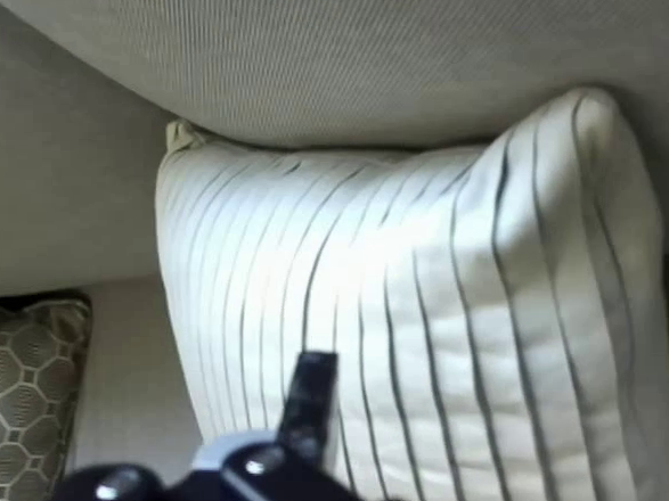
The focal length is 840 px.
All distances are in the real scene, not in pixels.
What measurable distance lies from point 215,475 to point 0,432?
912 mm

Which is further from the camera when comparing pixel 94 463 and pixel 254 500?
pixel 94 463

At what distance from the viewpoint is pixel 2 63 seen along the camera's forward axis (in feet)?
1.379

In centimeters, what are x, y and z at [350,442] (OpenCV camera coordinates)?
(0.6, 6.7, 28.8)

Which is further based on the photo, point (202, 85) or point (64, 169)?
point (64, 169)

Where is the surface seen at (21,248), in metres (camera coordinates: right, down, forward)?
(-0.238, 0.000, 0.659)

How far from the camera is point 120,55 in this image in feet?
1.075

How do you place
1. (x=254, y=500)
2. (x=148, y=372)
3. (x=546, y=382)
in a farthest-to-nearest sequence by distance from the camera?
(x=148, y=372) → (x=546, y=382) → (x=254, y=500)

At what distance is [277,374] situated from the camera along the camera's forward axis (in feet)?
0.999

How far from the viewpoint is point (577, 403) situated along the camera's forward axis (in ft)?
0.834

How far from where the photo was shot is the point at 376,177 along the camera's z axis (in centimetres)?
30.1

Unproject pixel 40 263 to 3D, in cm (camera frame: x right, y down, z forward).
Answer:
(-23.4, 1.2, 68.8)

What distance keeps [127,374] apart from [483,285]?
0.682 meters

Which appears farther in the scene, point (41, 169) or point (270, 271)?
point (41, 169)

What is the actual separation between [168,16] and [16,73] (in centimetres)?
17.2

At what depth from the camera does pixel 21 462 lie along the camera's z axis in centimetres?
95.9

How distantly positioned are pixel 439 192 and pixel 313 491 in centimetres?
18.0

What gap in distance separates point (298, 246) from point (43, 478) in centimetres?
79.6

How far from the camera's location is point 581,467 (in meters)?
0.258

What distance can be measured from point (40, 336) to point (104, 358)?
0.110 metres

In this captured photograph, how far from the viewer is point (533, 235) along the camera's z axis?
0.248 metres

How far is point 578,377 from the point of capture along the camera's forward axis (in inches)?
10.02

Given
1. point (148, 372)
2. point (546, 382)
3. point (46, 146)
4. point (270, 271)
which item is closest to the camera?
point (546, 382)
